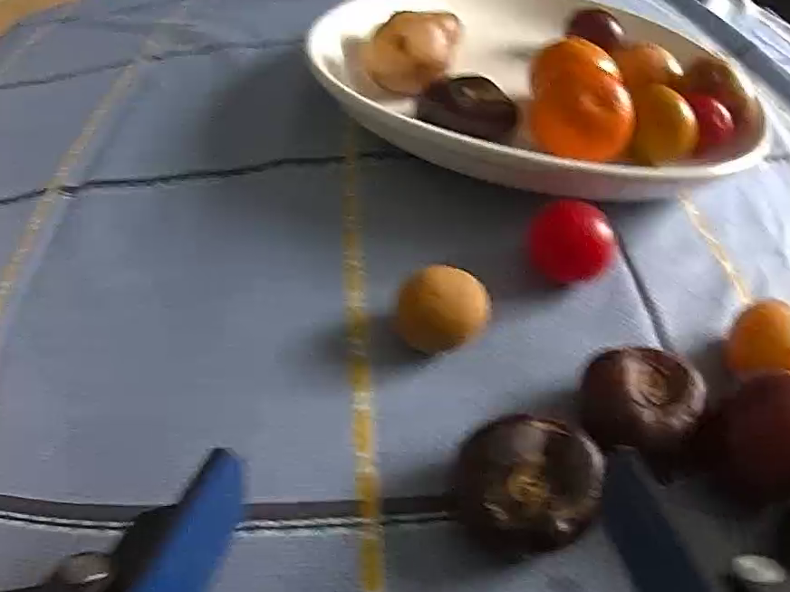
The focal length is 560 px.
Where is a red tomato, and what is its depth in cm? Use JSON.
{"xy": [571, 238], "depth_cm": 18.7}
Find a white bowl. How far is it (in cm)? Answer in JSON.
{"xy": [510, 22], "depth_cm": 35.6}
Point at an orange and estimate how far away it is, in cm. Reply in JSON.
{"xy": [586, 116], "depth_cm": 21.3}
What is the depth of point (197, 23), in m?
0.39
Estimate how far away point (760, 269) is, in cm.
21.7
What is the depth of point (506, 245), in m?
0.22
